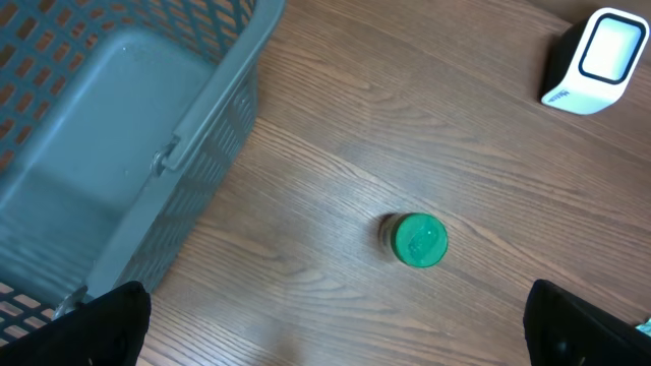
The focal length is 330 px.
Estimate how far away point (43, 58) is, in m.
0.40
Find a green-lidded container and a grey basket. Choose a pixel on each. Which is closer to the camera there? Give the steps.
Green-lidded container: pixel (412, 232), depth: about 39.4 cm
Grey basket: pixel (129, 80), depth: about 46.7 cm
Compare the depths: 39.4 < 46.7
Closer: green-lidded container
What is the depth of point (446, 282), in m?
0.48
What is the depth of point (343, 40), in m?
0.50
